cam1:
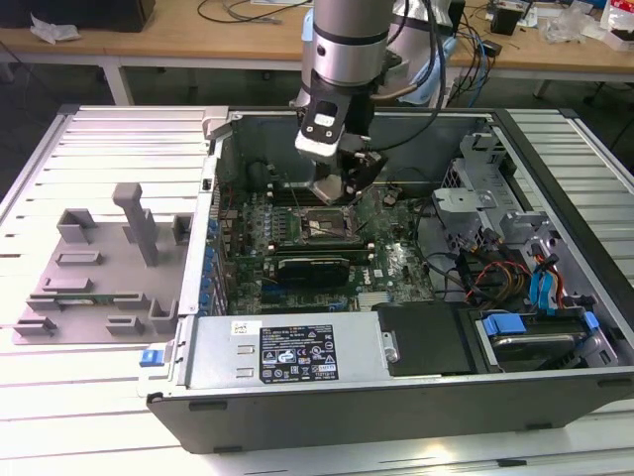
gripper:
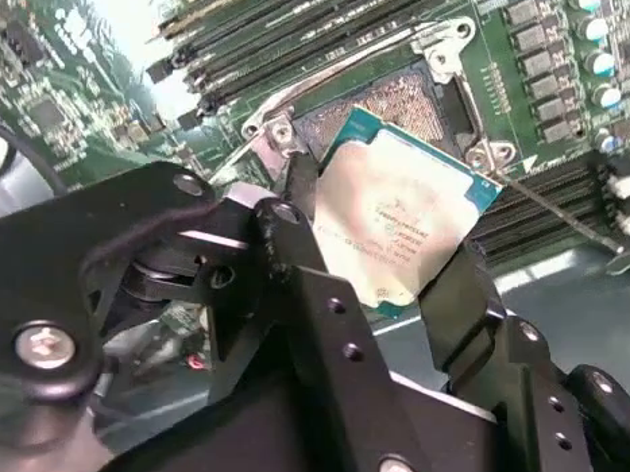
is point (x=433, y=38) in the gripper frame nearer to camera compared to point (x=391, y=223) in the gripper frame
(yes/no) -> no
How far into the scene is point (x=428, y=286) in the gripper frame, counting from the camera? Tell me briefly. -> It's about 15.3 cm away.
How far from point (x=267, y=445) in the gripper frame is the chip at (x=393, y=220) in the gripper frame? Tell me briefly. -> 8.6 cm or so.
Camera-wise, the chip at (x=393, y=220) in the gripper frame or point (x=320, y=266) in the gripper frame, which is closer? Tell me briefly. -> Should be point (x=320, y=266) in the gripper frame.
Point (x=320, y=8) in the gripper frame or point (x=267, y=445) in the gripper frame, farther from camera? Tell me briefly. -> Probably point (x=320, y=8) in the gripper frame.
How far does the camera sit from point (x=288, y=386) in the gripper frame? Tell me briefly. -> Roughly 7.6 cm from the viewpoint.
